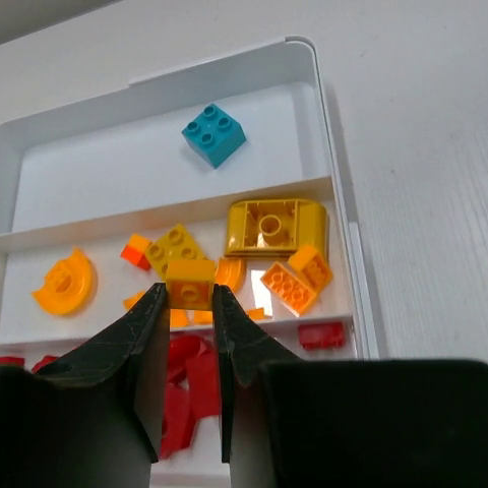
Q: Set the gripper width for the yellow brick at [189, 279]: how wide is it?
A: 1.6 centimetres
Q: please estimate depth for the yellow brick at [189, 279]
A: 13.5 centimetres
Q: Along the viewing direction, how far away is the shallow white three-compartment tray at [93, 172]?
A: 32.5 centimetres
